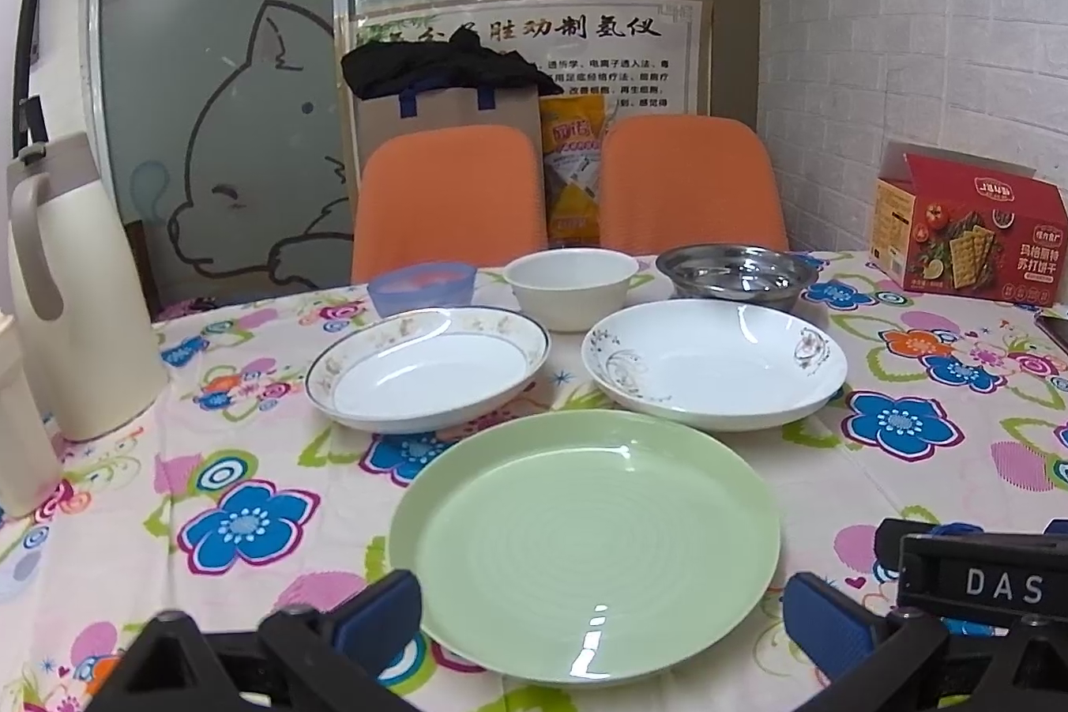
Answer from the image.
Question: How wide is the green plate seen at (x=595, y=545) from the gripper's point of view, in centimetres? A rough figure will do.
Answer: Maybe 18 centimetres.

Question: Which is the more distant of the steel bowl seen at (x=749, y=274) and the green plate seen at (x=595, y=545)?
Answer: It's the steel bowl.

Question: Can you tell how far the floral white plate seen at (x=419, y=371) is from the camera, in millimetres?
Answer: 430 millimetres from the camera.

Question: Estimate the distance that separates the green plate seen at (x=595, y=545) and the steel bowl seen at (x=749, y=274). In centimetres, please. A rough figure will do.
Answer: Straight line: 35 centimetres.

